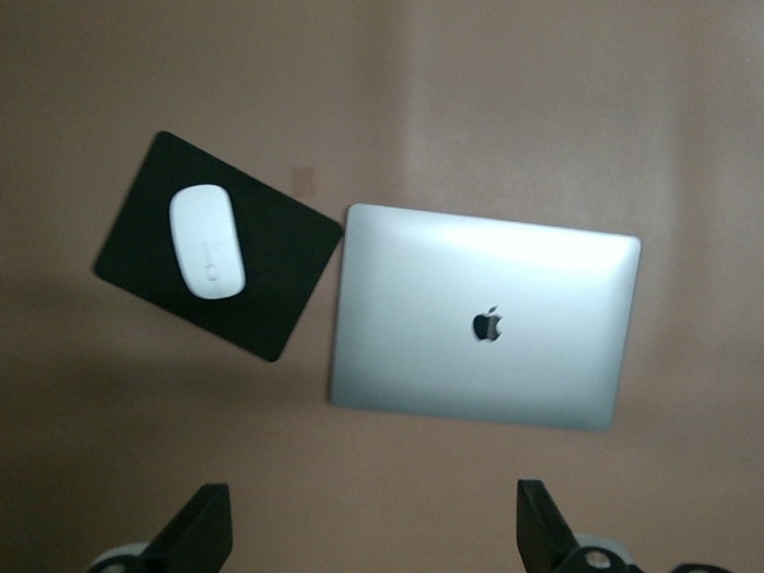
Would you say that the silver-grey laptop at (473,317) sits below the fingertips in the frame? no
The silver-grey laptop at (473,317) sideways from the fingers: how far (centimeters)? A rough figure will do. 8cm to the right
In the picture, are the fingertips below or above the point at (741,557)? above
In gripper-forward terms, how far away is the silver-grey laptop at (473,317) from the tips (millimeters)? 344mm
